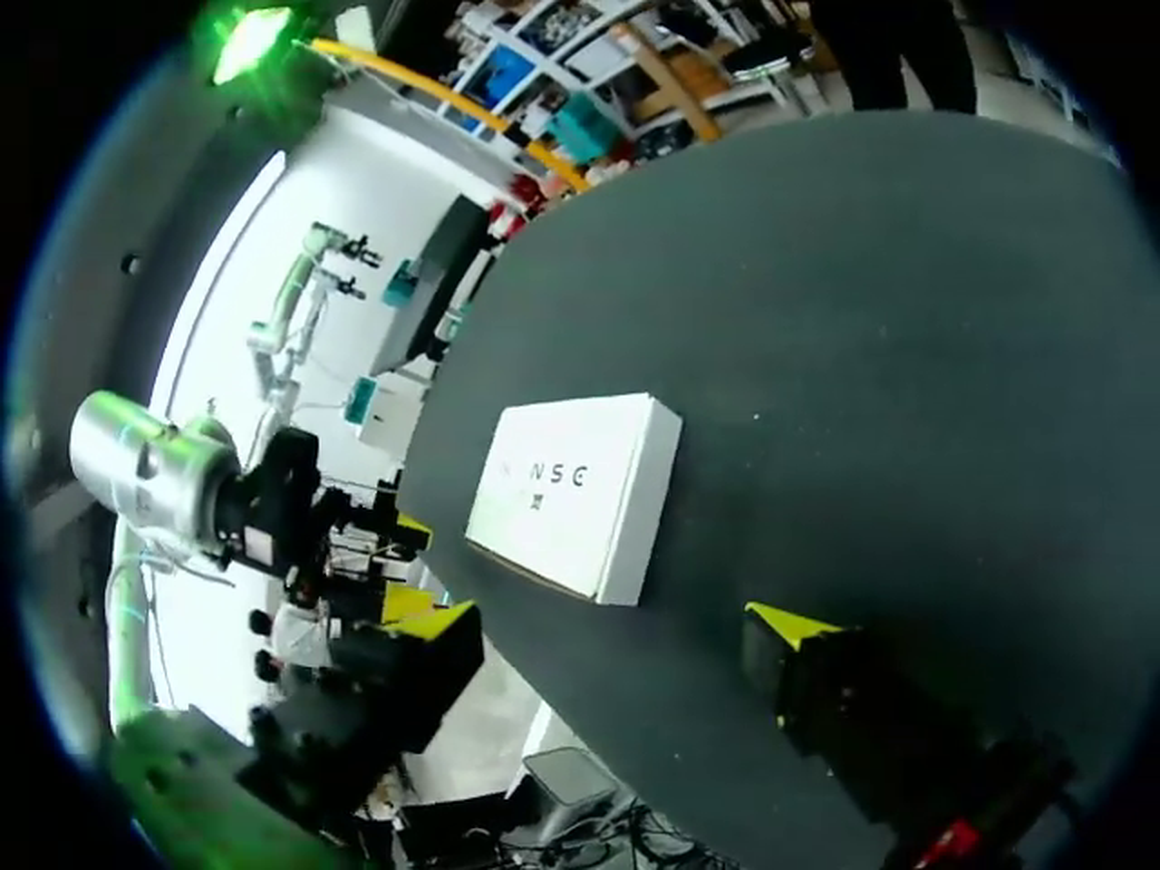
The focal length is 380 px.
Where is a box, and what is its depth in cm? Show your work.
Pixel: (573, 492)
Edges: (548, 580), (596, 397)
Size in pixels = sqrt((596 - 548)^2 + (580 - 397)^2) = 189 px
Physical size: about 14.7 cm
Distance from the camera = focal length * physical size / size in pixels = 380 * 14.7 / 189 = 29.6 cm
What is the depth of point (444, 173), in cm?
242.0
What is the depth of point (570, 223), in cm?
56.9
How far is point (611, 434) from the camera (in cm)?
27.6
